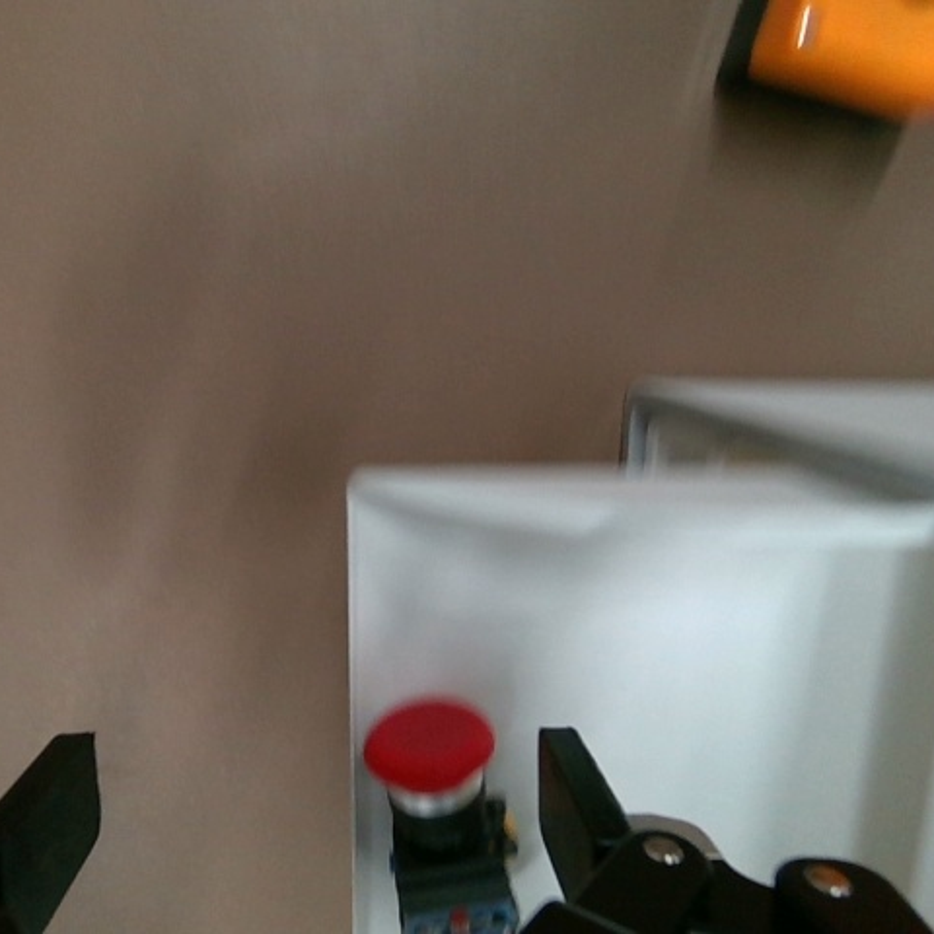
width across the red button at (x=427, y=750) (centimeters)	4.0
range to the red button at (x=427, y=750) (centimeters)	22.3
